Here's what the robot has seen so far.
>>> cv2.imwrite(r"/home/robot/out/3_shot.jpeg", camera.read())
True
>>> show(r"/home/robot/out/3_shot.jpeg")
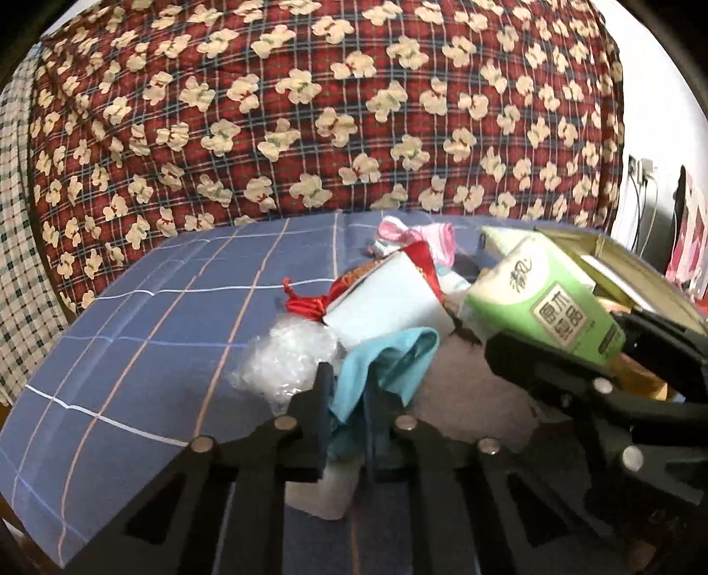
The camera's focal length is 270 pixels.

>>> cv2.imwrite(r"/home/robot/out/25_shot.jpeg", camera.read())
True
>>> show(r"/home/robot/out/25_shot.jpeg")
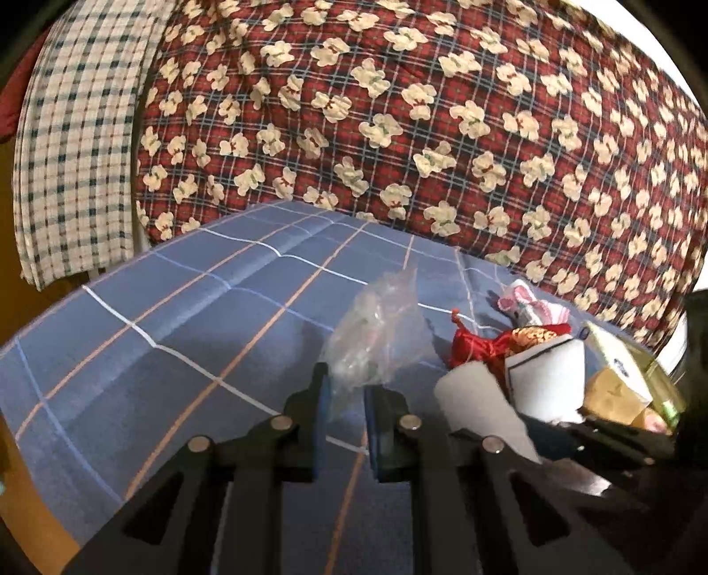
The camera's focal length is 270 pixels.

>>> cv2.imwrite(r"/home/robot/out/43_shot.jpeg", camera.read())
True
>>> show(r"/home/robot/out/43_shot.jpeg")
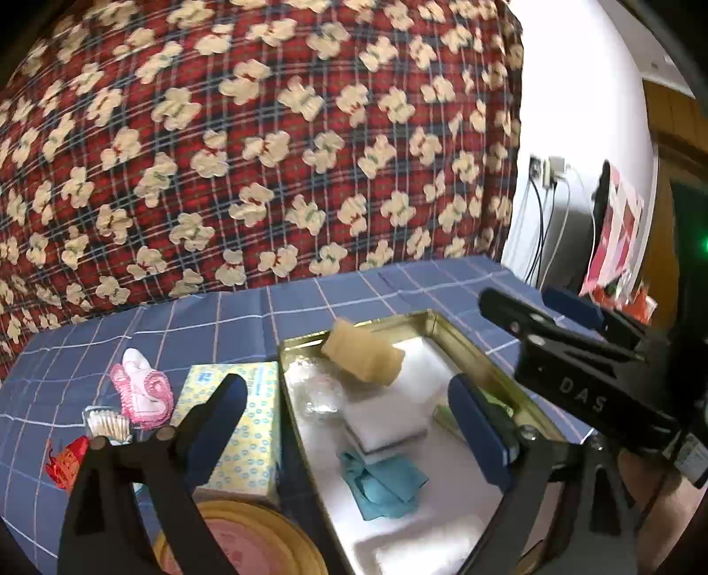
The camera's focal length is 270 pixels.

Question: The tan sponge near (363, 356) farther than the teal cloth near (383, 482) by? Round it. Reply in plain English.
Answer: Looks like 3 in.

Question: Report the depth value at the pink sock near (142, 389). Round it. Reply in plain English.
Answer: About 8 in from the camera.

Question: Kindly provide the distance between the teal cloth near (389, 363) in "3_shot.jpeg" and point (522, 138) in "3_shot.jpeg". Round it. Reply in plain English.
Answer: Estimated: 25 in.

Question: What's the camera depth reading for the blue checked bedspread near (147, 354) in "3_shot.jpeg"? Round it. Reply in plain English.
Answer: About 7 in.

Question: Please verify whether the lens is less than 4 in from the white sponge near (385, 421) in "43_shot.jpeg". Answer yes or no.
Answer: No.

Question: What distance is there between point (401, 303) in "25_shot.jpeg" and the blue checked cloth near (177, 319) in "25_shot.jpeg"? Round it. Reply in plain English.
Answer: Looks like 6 in.

